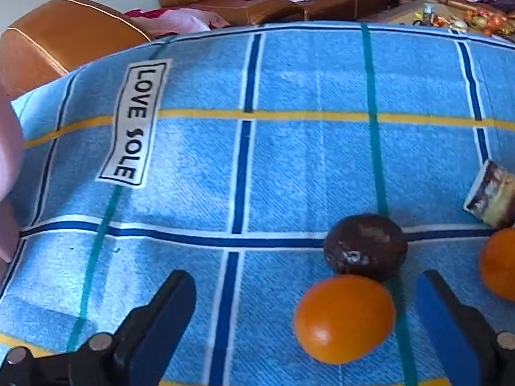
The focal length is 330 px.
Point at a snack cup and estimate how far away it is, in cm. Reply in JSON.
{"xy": [497, 193], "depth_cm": 15.2}
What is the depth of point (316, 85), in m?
0.205
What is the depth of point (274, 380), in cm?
11.4
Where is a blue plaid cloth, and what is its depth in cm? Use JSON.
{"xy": [259, 170], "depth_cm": 18.4}
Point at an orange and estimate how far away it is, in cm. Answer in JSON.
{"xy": [345, 317], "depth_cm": 10.9}
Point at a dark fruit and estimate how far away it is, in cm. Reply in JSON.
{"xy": [365, 245], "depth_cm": 13.5}
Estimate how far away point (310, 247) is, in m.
0.162
